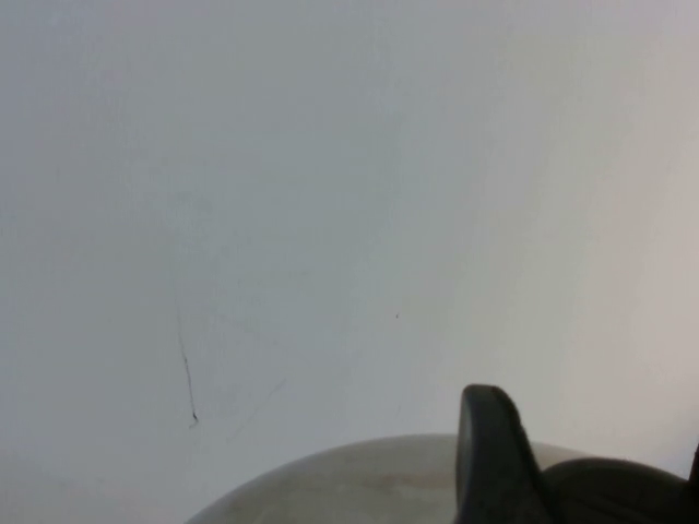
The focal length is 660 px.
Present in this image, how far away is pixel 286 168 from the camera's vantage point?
375mm

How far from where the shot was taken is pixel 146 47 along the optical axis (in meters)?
0.328

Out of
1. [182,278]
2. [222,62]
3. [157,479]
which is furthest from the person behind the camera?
[157,479]

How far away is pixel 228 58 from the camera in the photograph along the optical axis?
0.340 meters

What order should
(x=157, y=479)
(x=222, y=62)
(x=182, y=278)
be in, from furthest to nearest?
(x=157, y=479) > (x=182, y=278) > (x=222, y=62)

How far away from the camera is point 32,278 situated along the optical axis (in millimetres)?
358

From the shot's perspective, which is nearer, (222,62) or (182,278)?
(222,62)

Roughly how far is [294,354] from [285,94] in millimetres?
176

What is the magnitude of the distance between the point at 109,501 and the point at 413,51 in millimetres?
357

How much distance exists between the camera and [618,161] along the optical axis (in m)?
0.438

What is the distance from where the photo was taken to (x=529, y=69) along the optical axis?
38.6 centimetres

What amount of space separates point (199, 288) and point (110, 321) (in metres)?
0.054

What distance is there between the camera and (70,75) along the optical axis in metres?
0.321

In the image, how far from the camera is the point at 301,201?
38.7 cm

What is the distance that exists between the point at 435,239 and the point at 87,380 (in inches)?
9.12

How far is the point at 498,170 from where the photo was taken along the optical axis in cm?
41.5

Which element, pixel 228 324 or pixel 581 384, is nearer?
pixel 228 324

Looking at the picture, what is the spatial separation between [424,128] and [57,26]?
198 mm

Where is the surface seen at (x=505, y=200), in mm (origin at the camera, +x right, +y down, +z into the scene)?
(102, -45, 425)

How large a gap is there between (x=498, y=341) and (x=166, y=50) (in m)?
0.293

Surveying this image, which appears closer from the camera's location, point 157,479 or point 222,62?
point 222,62

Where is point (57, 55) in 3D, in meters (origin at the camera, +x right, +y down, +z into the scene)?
(-0.136, -0.102, 0.314)

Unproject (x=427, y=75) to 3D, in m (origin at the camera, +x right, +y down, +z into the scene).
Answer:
(0.046, -0.110, 0.372)
